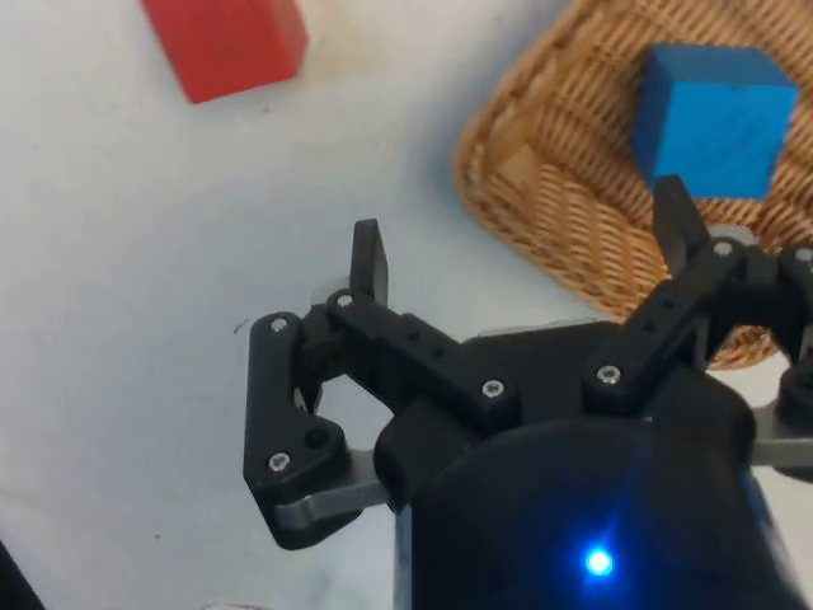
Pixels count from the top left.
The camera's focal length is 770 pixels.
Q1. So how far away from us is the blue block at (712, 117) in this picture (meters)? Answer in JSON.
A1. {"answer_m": 0.309}

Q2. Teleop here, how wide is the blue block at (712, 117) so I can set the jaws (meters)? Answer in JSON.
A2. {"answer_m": 0.067}

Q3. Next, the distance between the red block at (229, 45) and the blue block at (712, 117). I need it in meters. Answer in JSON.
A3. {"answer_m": 0.194}

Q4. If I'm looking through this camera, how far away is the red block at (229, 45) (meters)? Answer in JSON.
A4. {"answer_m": 0.312}

